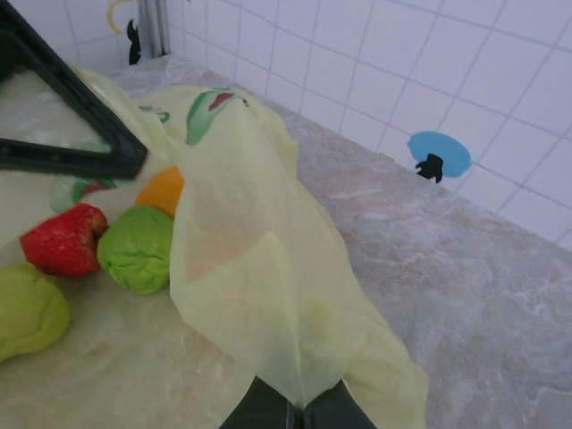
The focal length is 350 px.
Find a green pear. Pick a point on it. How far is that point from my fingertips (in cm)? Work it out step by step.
Where the fingertips would meet: at (296, 342), depth ≈ 9.5 cm
Green pear: at (28, 308), depth ≈ 23.9 cm
Ahead = object depth − fingertip depth = 23.9 − 9.5 = 14.4 cm
Right of the fingertips ≈ -18.2 cm
Down from the fingertips ≈ 3.0 cm
Distance = √(ahead² + right² + down²) = √(14.4² + (-18.2)² + 3.0²) = 23.4 cm
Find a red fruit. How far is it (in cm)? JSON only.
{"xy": [64, 239], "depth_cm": 27.6}
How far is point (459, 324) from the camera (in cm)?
33.2
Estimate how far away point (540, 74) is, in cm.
37.5
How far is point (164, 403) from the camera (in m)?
0.253
